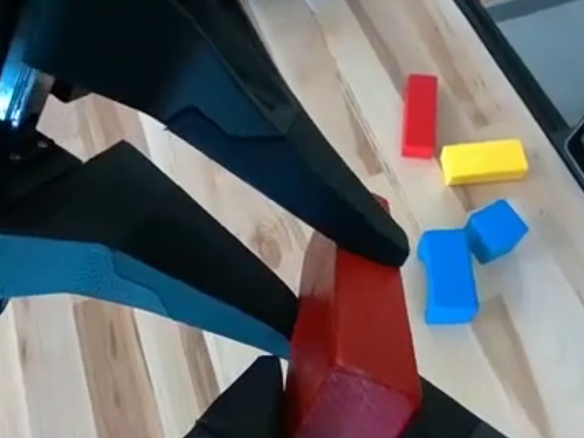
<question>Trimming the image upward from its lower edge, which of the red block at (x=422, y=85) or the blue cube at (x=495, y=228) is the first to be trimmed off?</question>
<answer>The blue cube</answer>
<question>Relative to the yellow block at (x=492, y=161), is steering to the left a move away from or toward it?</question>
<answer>Away from</answer>
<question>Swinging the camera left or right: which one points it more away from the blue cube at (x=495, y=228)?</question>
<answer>Left</answer>
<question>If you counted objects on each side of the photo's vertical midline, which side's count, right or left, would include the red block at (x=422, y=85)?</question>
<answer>Right</answer>
